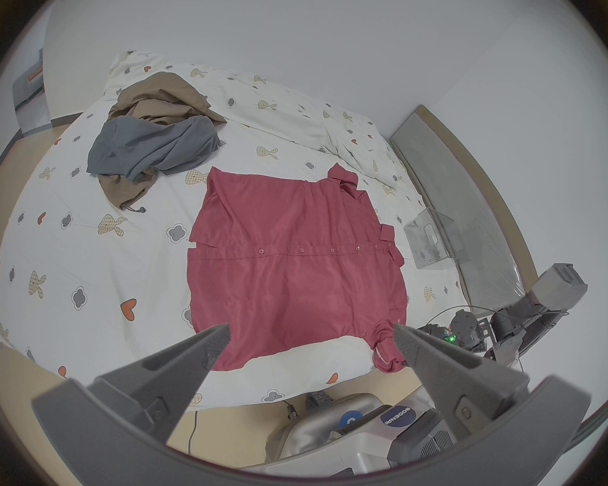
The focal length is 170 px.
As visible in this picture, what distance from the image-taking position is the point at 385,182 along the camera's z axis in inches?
31.92

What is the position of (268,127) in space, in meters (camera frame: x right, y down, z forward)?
(-0.149, -0.481, 0.640)

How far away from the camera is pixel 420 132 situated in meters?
1.012

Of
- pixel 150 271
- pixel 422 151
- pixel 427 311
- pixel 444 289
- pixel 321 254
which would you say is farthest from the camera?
pixel 422 151

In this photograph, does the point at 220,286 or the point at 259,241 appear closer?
the point at 220,286

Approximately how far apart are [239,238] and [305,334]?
26.2cm

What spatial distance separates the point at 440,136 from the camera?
87.6 centimetres

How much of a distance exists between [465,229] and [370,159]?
26.57 inches

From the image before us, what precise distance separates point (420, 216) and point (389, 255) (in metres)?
0.266

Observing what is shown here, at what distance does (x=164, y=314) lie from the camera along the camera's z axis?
26.8cm

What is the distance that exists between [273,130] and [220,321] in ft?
2.326

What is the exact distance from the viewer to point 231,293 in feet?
1.096

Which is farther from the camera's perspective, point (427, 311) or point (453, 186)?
point (453, 186)

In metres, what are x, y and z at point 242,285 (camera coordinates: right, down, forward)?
(-0.128, 0.089, 0.351)

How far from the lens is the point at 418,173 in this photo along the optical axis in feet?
3.530

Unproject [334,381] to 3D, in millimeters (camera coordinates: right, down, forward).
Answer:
(68, 320, 335)

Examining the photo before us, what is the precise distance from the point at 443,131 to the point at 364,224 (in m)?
1.048

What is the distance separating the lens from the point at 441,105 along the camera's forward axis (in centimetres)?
91.4

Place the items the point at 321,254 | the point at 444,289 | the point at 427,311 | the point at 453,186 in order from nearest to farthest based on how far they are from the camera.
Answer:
the point at 321,254 → the point at 427,311 → the point at 444,289 → the point at 453,186

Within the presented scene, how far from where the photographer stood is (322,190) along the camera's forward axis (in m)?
0.570

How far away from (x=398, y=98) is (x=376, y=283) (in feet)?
4.429

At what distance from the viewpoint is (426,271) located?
2.152 ft

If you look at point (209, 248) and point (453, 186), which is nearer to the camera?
point (209, 248)
